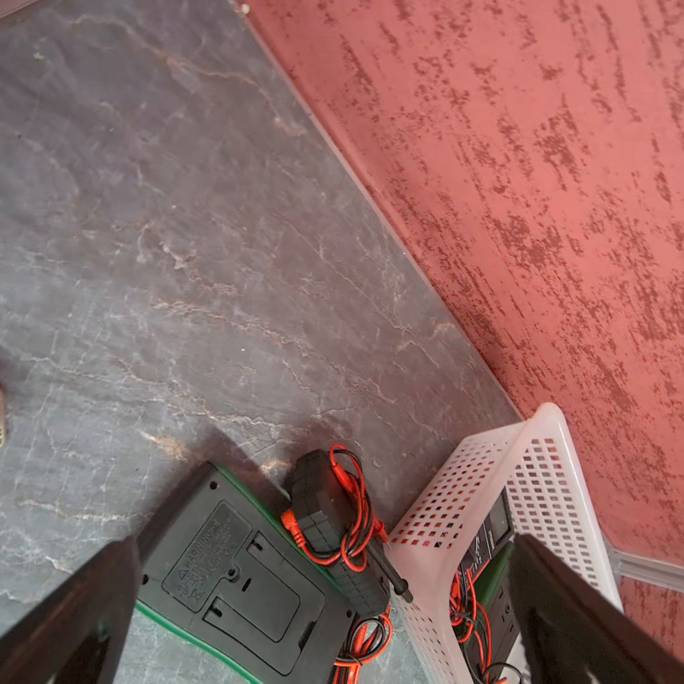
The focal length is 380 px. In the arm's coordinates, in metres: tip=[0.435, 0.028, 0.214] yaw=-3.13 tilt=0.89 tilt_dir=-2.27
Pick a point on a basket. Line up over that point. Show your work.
Basket: at (440, 533)
Where the gripper would land: (128, 464)
Gap right in the image ≈ 0.233 m
Gap up in the image ≈ -0.067 m
Image right, in the arm's axes = (cos(yaw), sin(yaw)) = (cos(-3.13), sin(-3.13)) = (-1.000, -0.012)
Image up, in the arm's axes = (-sin(yaw), cos(yaw)) = (0.012, -1.000)
Move = gap right · image right + gap up · image up = 0.233 · (-1.000, -0.012) + (-0.067) · (0.012, -1.000) = (-0.234, 0.064) m
New position = tip + move = (0.435, 0.028) + (-0.234, 0.064) = (0.201, 0.092) m
Length of the move = √((-0.234)² + 0.064²) = 0.243 m
Lined up before the move (within 0.02 m)? 0.243 ≥ 0.02, so no
